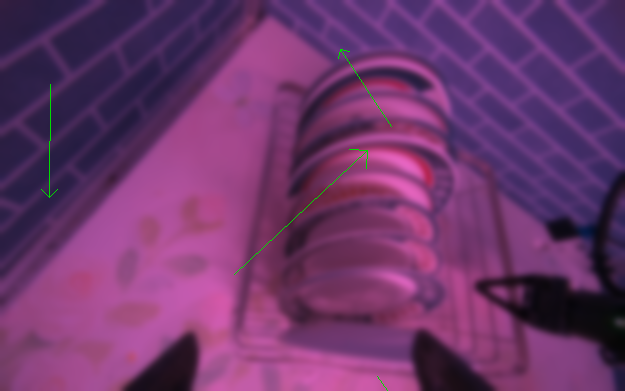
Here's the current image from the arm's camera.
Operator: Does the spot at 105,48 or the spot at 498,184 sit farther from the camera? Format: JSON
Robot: {"value": "spot at 498,184"}
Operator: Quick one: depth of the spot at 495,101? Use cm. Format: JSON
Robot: {"value_cm": 45.6}
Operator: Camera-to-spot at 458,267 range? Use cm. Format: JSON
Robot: {"value_cm": 45.9}
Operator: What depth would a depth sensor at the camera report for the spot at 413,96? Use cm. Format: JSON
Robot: {"value_cm": 23.1}
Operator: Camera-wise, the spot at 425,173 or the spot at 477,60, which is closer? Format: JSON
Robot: {"value": "spot at 425,173"}
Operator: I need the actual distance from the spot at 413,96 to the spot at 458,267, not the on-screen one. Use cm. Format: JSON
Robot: {"value_cm": 37.9}
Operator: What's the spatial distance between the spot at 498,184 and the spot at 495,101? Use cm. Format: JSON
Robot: {"value_cm": 25.3}
